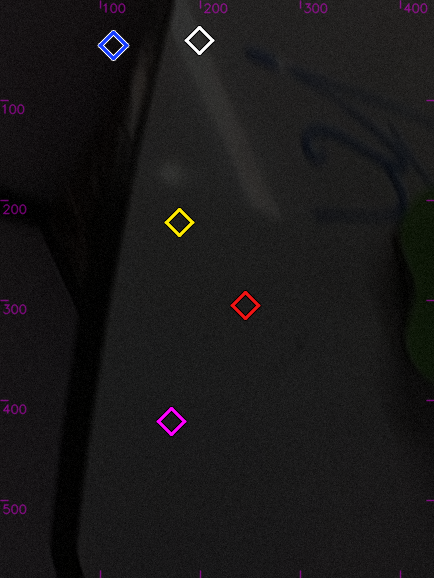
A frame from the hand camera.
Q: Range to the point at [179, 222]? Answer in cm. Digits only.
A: 10.0
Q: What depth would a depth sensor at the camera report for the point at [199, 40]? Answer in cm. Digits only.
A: 10.3
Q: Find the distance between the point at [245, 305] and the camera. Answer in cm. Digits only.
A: 10.1
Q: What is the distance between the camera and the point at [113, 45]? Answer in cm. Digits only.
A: 62.4
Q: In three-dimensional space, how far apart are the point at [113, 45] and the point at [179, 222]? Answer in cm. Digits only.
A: 62.5
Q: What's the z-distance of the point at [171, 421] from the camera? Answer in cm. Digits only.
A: 9.8
